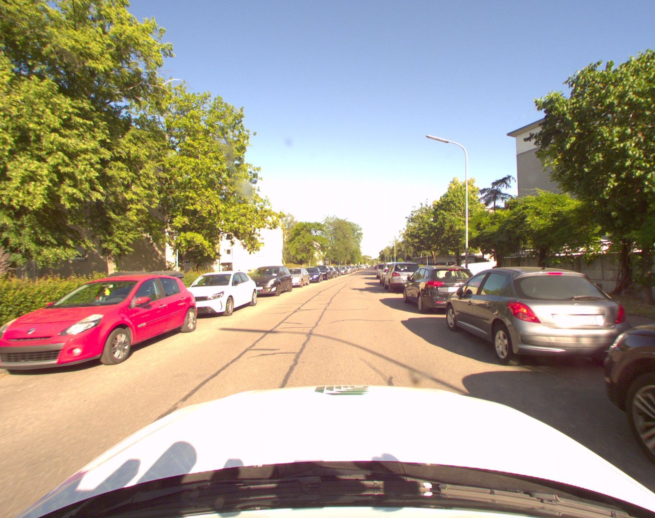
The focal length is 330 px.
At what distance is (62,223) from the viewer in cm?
1525

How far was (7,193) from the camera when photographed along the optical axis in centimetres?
1192

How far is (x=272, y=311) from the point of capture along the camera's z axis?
11520 millimetres

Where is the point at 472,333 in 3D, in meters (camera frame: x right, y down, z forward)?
(2.82, 1.44, 6.30)

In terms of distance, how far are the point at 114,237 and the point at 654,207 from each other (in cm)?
2160

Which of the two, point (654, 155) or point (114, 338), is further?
point (654, 155)

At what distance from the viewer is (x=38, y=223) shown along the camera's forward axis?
14.4 metres

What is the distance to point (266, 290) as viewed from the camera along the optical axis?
1682 cm

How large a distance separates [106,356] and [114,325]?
1.64 ft

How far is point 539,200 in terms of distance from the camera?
52.0ft

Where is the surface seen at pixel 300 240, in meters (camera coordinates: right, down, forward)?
(-5.22, -3.57, 65.79)

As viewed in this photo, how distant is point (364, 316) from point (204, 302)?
16.4 feet

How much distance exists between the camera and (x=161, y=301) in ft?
23.6

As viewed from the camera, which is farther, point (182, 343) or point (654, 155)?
point (654, 155)

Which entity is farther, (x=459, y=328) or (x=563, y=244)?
(x=563, y=244)

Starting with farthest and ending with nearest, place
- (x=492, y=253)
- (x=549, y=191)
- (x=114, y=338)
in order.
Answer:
(x=492, y=253) > (x=549, y=191) > (x=114, y=338)

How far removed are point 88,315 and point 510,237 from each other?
18.3m

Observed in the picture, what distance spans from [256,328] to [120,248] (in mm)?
12870

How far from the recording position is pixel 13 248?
13729mm

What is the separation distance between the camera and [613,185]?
29.1 feet

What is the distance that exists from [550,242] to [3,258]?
78.4 feet

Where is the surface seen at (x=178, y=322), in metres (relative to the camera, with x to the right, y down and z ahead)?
(-3.40, 1.44, 7.64)

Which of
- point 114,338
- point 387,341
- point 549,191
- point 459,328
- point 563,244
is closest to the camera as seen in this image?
point 114,338
